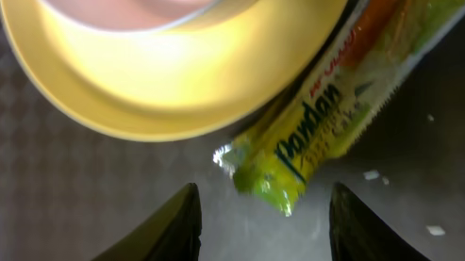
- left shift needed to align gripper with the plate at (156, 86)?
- Yes
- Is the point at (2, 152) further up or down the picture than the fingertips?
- Up
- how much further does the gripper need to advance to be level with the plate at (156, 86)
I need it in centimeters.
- 7.5 cm
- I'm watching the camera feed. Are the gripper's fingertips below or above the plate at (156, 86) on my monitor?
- Below
